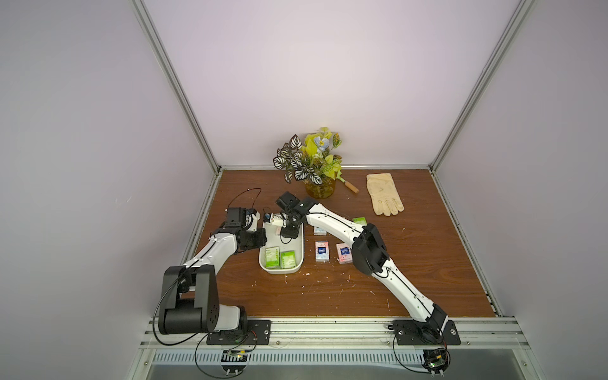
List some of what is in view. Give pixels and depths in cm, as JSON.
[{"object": "blue pink Tempo pack", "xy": [322, 247], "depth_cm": 91.3}, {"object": "artificial plant in glass vase", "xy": [313, 161], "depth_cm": 94.5}, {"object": "wooden handled tool", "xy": [351, 188], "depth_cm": 112.8}, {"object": "cream work glove", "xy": [387, 201], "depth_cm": 108.1}]
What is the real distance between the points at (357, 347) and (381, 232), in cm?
43.6
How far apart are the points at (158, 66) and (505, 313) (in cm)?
153.9
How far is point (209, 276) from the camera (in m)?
0.447
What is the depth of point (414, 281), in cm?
85.7
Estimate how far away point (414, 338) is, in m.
0.735
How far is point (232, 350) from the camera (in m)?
0.727
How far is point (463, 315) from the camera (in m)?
0.784
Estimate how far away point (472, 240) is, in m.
1.006
